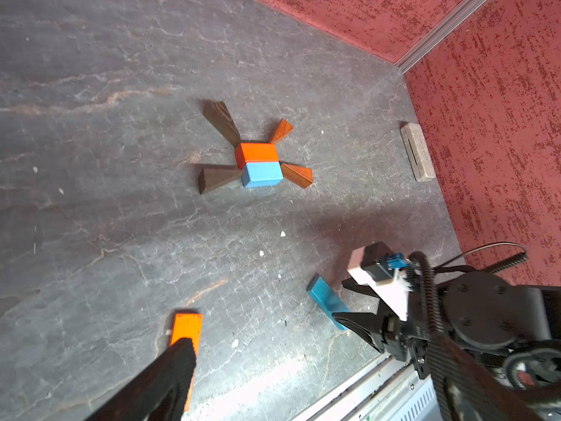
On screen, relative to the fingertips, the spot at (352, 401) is lower.
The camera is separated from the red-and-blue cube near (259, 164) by 370 millimetres.
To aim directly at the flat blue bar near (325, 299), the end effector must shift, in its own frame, down.
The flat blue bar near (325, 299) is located 307 millimetres from the end effector's fingertips.
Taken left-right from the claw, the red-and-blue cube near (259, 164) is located 81 millimetres to the left.
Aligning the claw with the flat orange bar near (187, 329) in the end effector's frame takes 141 millimetres to the left and 146 millimetres down.
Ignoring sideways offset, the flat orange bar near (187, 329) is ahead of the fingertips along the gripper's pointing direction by 124 millimetres.
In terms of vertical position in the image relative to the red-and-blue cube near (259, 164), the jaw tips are further down.
